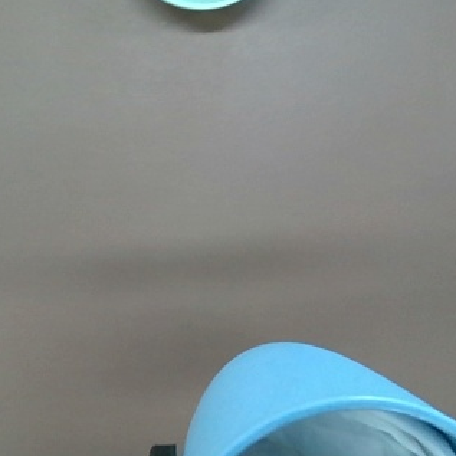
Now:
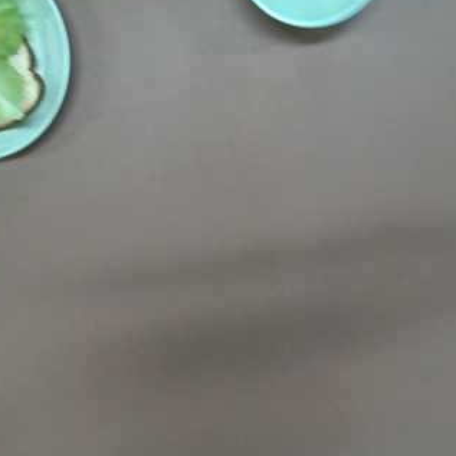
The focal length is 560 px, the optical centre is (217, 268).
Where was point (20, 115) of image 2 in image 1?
out of view
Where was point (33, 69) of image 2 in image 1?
out of view
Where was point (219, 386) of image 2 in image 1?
[80, 413]
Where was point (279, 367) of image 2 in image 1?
[150, 396]
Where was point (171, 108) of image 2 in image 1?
[39, 90]
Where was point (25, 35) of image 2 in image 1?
out of view
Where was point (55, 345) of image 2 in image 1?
out of view
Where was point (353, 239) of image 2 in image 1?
[240, 258]
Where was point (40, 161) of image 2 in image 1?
out of view
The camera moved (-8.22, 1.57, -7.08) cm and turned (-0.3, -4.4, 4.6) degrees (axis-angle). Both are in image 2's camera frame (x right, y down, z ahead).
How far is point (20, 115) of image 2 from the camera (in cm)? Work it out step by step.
In image 1: out of view, so can't triangulate
Depth: about 54.1 cm
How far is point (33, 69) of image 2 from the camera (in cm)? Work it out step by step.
In image 1: out of view, so can't triangulate
Depth: about 54.3 cm
